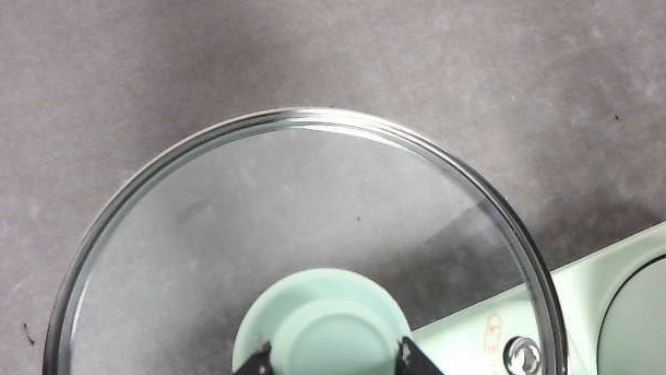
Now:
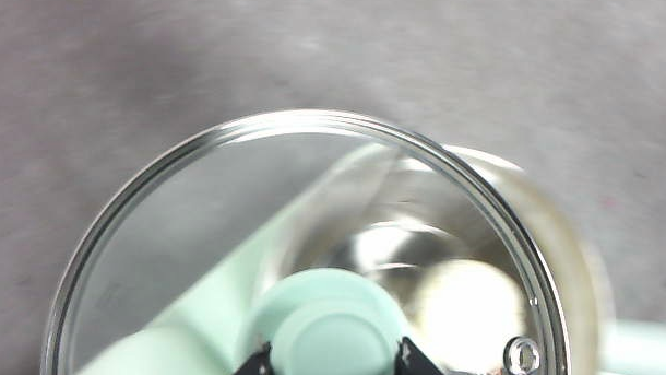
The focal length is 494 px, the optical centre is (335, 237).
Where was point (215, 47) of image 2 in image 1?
[570, 67]
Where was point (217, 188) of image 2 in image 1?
[538, 193]
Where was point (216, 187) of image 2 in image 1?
[537, 191]
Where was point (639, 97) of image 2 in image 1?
out of view
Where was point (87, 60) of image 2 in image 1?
[459, 44]
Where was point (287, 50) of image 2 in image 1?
[632, 90]
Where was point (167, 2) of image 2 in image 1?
[539, 15]
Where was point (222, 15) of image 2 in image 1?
[583, 41]
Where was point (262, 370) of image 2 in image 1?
on the gripper
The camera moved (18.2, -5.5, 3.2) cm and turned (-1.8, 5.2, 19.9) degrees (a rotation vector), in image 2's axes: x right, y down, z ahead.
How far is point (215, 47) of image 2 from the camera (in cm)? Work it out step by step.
In image 1: (570, 67)
Lens distortion: small
Without the rotation = (570, 67) rotated by (1.8, -5.2, -19.9) degrees = (449, -6)
Shift in x = 449 - 215 = 234 px
Pixels from centre = 449 - 335 = 114 px
Depth = (focal length * move right - pixels from centre * move ahead) / shift = (494 * 18.2 - 114 * 3.2) / 234 = (8990.8 - 364.8) / 234 = 8626 / 234 = 36.9 cm
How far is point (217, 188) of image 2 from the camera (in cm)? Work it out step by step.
In image 1: (538, 193)
Lens distortion: small
Without the rotation = (538, 193) rotated by (1.8, -5.2, -19.9) degrees = (460, 122)
Shift in x = 460 - 217 = 243 px
Pixels from centre = 460 - 335 = 125 px
Depth = (focal length * move right - pixels from centre * move ahead) / shift = (494 * 18.2 - 125 * 3.2) / 243 = (8990.8 - 400) / 243 = 8590.8 / 243 = 35.4 cm
